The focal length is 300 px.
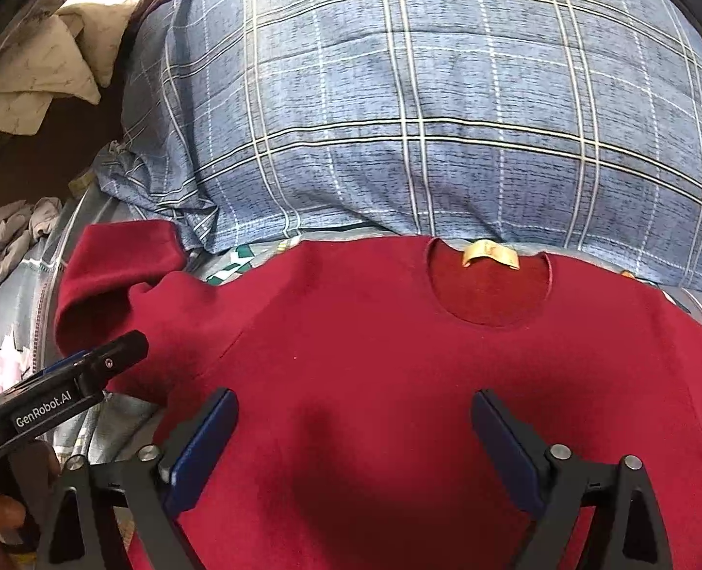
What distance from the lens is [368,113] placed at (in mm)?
225

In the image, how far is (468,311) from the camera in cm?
18.0

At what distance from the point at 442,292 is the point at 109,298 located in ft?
1.036

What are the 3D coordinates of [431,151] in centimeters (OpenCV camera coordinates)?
(6.5, -11.0, 22.0)

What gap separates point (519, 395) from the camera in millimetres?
128

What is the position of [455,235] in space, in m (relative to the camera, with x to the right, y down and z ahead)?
(0.097, -0.046, 0.260)

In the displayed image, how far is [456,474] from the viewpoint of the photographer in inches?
4.16

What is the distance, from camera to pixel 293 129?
0.251 meters

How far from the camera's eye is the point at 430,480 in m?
0.106

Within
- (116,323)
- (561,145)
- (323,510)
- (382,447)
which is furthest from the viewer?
(116,323)

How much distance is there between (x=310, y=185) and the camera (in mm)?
267

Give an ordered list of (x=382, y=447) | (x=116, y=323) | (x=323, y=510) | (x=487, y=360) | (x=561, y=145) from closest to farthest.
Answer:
(x=323, y=510)
(x=382, y=447)
(x=487, y=360)
(x=561, y=145)
(x=116, y=323)

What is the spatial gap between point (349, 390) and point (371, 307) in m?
0.063

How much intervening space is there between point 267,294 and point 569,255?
26.3 centimetres

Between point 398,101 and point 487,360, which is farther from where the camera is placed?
point 398,101

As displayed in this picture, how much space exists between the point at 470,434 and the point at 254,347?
0.140m

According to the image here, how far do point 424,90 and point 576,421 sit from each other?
0.828ft

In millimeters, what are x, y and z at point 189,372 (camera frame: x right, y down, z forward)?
(-111, 59, 175)

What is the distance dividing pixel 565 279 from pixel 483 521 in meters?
0.173

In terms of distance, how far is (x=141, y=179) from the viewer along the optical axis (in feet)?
0.991

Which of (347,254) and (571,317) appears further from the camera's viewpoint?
(347,254)

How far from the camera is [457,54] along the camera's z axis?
178 millimetres

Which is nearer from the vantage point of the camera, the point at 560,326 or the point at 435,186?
the point at 560,326
